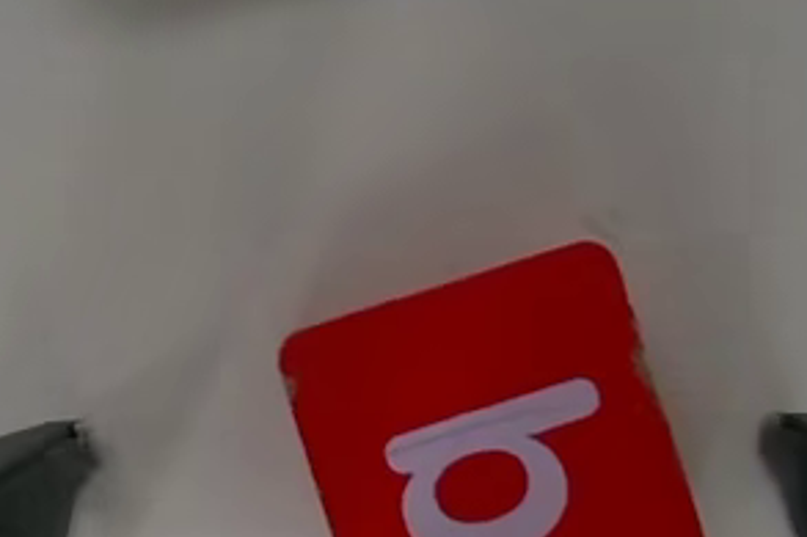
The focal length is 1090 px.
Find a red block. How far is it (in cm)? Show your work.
Pixel: (497, 469)
Endpoints: (327, 508), (657, 400)
Size in pixels = sqrt((657 - 327)**2 + (508 - 400)**2) = 347 px
Physical size ~ 2.9 cm
Depth = focal length * physical size / size in pixels = 1090 * 2.9 / 347 = 9.1 cm
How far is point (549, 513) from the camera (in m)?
0.092
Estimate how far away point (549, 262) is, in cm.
9.2
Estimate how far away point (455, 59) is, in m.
0.103
